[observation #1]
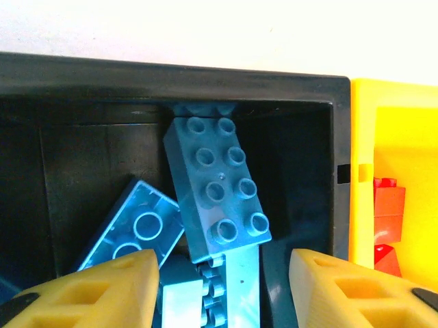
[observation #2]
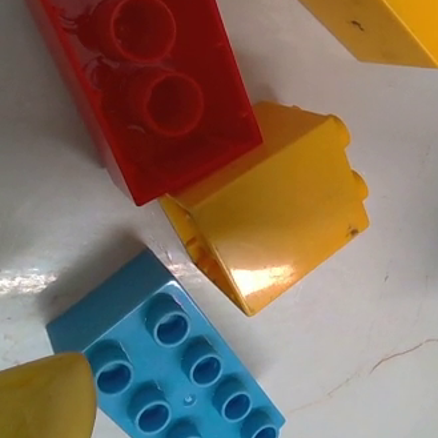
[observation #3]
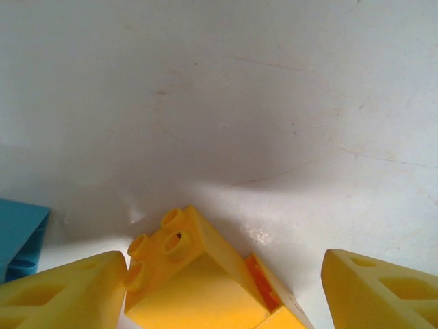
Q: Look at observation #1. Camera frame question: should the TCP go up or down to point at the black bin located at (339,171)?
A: up
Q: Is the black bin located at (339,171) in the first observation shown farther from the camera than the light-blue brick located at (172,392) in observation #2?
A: no
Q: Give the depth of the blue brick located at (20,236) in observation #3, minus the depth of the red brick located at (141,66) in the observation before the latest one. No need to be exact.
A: -2 centimeters
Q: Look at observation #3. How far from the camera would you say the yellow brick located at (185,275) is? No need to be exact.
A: approx. 8 centimeters
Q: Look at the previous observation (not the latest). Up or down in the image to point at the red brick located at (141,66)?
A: up
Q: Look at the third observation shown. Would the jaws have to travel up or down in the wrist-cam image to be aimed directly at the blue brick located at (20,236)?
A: up
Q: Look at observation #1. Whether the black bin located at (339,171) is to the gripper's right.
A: yes
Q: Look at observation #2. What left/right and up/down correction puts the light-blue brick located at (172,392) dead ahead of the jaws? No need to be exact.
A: left: 3 centimeters and down: 3 centimeters
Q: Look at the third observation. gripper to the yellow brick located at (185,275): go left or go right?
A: left
